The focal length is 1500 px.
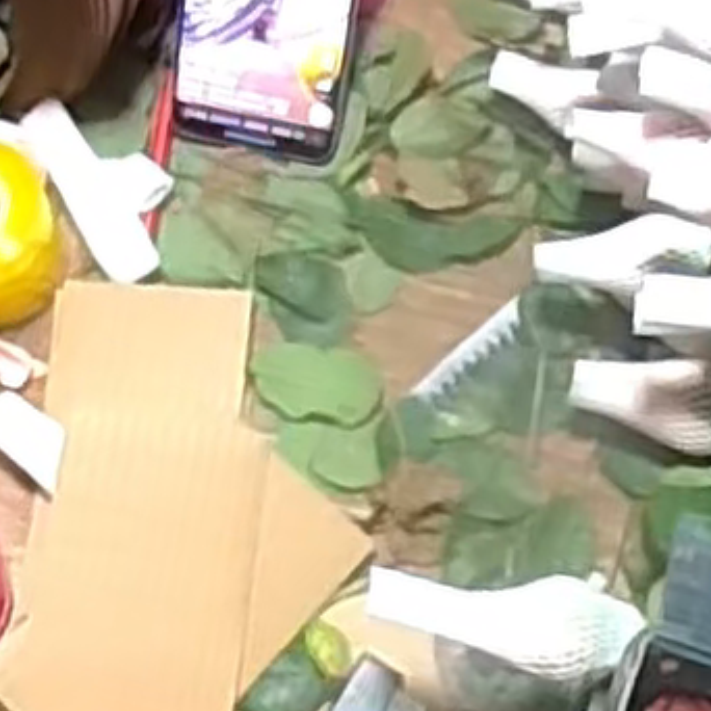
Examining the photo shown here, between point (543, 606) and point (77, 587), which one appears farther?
point (77, 587)

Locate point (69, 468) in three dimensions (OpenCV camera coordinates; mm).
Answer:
(-110, 43, 577)

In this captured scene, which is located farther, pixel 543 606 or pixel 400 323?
pixel 400 323

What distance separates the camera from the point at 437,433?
61.0 centimetres

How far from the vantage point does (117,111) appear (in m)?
0.65

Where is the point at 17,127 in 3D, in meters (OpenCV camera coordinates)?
(-0.145, -0.097, 0.636)

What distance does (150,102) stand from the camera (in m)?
0.65

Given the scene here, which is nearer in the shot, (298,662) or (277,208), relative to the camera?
(298,662)

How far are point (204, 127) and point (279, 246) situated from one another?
63 mm

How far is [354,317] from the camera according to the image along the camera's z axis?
62.9cm

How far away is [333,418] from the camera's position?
61.4 cm

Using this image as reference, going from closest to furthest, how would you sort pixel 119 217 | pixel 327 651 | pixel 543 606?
1. pixel 543 606
2. pixel 327 651
3. pixel 119 217

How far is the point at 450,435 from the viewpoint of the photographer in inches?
23.99

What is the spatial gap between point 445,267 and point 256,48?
122 mm

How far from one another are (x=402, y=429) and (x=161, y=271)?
0.411 ft

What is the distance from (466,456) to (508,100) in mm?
157

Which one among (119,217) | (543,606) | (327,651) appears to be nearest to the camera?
(543,606)

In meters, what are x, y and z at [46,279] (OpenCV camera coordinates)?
(-0.130, -0.032, 0.629)

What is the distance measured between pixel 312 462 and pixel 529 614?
151mm

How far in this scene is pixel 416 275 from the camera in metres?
0.63

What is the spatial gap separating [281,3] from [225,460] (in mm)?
192

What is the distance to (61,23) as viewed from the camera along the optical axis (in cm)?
56.8

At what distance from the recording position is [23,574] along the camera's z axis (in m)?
0.58
